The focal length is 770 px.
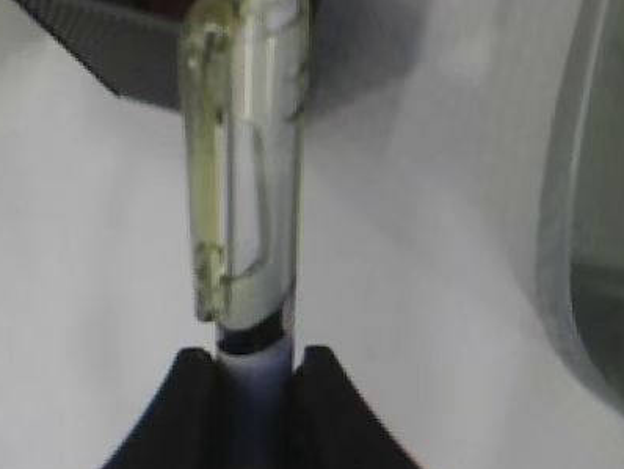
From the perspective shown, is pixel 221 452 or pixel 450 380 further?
pixel 450 380

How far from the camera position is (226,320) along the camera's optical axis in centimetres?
10.6

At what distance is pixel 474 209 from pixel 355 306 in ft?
0.185

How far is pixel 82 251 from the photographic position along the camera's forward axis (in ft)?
0.987

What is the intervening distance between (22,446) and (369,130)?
180mm

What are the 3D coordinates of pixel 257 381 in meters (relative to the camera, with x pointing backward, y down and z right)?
(-0.110, 0.021, -0.008)

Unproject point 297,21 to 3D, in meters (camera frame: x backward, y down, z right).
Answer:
(-0.091, -0.025, -0.002)

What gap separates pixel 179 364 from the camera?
11.0 centimetres

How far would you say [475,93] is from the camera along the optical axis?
0.961 feet

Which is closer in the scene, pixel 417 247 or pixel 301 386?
pixel 301 386

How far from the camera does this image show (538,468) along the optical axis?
0.275 m

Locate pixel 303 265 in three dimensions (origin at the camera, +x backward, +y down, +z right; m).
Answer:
(-0.292, 0.012, -0.003)

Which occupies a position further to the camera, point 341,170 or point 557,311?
point 341,170

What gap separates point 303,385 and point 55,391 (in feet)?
0.713

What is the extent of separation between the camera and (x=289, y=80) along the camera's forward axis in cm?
9.4

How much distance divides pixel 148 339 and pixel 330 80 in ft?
0.402

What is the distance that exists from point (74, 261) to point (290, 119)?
0.225 meters

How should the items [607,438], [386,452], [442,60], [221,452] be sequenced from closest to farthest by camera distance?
[386,452], [221,452], [607,438], [442,60]

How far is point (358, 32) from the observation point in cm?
30.1

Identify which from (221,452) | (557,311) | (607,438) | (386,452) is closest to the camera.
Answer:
(386,452)

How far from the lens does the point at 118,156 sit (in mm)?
304

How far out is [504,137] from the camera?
11.42 inches

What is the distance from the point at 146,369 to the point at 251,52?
0.222 metres
